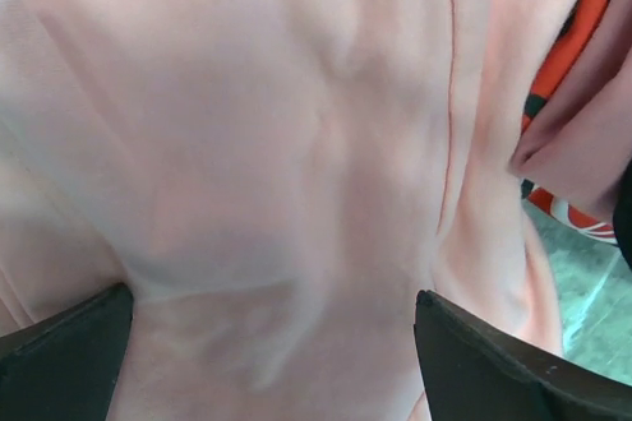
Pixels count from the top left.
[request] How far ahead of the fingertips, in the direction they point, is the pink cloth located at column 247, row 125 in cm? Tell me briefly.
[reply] Around 2.9 cm forward.
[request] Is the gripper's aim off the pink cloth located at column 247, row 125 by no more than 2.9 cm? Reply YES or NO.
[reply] NO
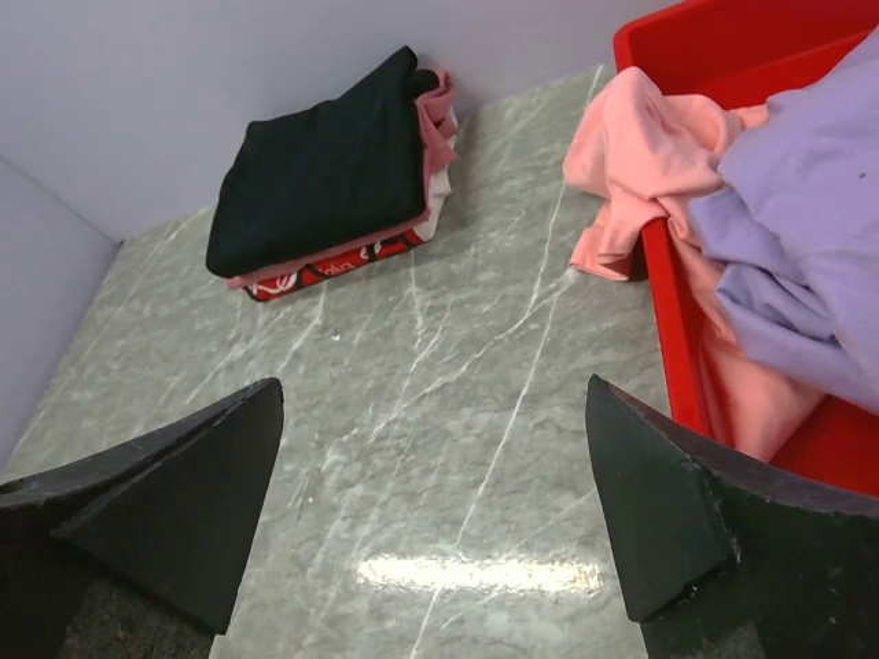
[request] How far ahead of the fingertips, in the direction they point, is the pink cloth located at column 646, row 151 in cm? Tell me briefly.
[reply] Around 22.3 cm forward.
